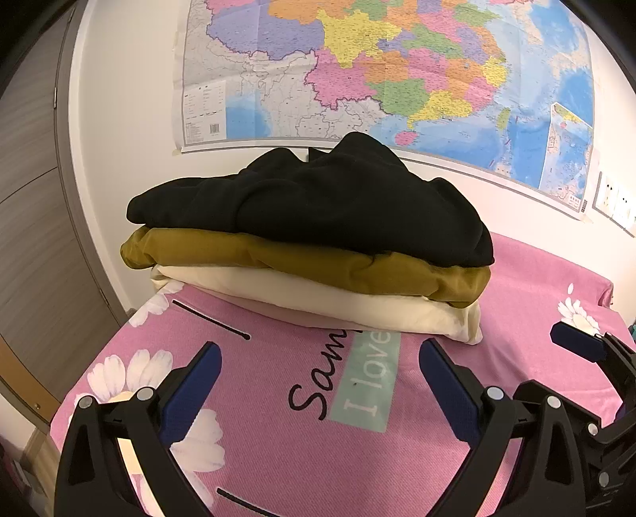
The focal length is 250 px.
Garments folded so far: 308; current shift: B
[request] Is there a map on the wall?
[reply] Yes, there is.
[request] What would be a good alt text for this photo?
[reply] A stack of folded clothes on a pink flowered cloth, with a colourful map on the wall behind and black gripper fingers in front.
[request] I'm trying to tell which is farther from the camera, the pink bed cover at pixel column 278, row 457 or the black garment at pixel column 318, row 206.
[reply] The black garment.
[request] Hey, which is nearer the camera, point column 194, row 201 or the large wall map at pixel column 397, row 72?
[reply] Point column 194, row 201.
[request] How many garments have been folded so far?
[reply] So far, 308 garments have been folded.
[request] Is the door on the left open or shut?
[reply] The door on the left looks shut.
